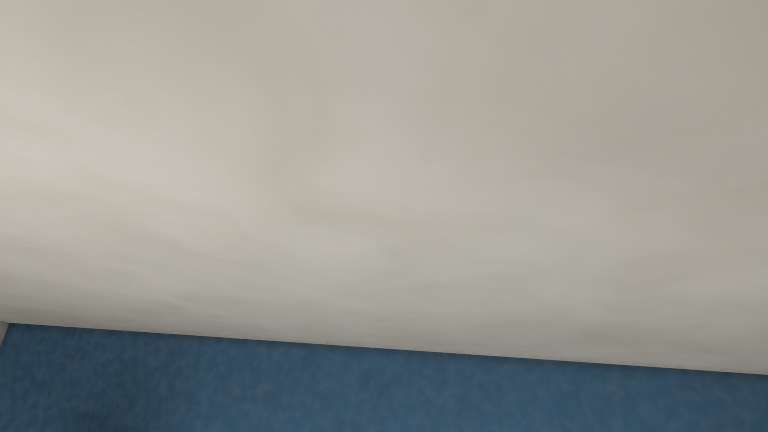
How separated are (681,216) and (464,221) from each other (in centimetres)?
29.4

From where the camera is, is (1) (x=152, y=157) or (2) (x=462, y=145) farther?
(1) (x=152, y=157)

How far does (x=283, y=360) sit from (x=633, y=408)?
1329 millimetres

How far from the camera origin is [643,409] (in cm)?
180.5

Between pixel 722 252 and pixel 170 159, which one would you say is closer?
pixel 170 159

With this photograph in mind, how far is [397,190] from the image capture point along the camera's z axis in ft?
2.42

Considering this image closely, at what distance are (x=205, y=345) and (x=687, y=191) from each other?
213.7 cm

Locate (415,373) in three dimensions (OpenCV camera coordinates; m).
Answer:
(0.121, 0.605, 2.056)

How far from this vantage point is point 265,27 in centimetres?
46.1

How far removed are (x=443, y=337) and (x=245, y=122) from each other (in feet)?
4.27

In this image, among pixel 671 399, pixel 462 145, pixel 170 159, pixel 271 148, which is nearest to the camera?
pixel 462 145

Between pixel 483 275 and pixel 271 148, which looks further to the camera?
pixel 483 275

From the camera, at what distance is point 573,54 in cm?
45.1

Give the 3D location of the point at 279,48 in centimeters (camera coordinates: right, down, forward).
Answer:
(-9.5, -15.2, 48.5)

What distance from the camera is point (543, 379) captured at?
1925 mm

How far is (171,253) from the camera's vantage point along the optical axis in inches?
45.86

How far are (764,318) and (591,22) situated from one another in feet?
3.39

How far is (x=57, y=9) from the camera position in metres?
0.47

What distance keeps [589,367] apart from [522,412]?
28.7 cm

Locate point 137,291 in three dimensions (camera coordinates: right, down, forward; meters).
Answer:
(-0.736, 0.225, 1.597)

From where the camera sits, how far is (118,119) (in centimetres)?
63.9

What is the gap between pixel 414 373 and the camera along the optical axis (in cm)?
205.7

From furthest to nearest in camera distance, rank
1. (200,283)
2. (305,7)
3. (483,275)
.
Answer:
1. (200,283)
2. (483,275)
3. (305,7)
